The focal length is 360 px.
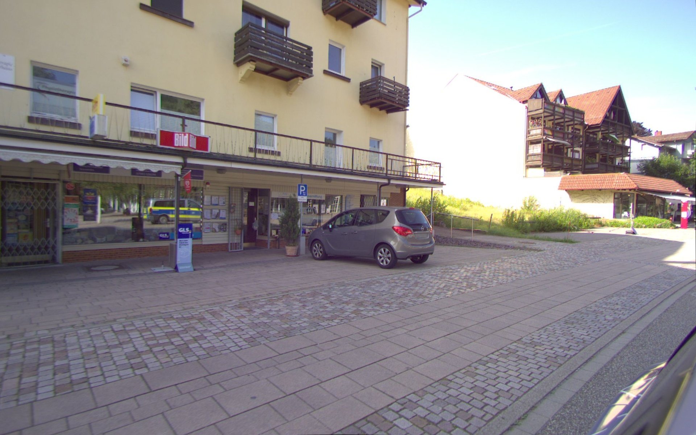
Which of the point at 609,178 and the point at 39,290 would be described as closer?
the point at 39,290

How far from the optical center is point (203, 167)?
36.8 ft

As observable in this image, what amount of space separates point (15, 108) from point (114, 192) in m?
3.00

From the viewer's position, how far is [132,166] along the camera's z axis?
28.0 feet

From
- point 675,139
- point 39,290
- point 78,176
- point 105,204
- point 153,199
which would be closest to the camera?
point 39,290

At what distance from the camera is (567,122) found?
1759 inches

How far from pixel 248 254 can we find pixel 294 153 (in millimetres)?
4550

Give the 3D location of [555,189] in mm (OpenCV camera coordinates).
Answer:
(22466, -2456, 38083)

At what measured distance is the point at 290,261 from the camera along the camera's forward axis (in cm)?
1084

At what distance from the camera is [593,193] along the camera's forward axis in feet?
116

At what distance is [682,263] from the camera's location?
1133 centimetres

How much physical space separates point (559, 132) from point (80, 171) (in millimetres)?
44769

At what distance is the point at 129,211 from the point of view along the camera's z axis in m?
11.0

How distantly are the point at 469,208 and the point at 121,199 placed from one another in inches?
1236

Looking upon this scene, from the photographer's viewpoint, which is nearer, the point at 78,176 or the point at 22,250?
the point at 22,250

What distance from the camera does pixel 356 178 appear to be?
44.2 feet

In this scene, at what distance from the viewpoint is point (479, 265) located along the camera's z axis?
9.92 metres

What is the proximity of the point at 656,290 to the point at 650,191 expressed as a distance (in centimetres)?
3813

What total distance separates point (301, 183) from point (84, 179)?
22.9 ft

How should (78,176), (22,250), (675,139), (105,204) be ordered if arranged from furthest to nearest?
(675,139)
(105,204)
(78,176)
(22,250)

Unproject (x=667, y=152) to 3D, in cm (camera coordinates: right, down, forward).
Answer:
(5055, -908, 5610)

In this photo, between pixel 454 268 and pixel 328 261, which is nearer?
pixel 454 268

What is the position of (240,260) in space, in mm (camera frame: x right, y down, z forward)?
(-3132, 1385, 10930)
